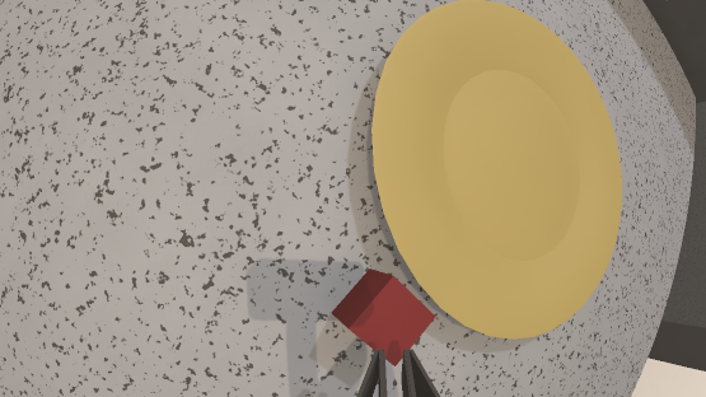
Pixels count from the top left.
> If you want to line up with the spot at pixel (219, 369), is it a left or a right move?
left
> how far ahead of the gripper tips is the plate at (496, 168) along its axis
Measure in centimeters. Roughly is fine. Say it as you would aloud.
eleven centimetres
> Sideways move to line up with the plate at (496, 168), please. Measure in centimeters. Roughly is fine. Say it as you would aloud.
right by seven centimetres
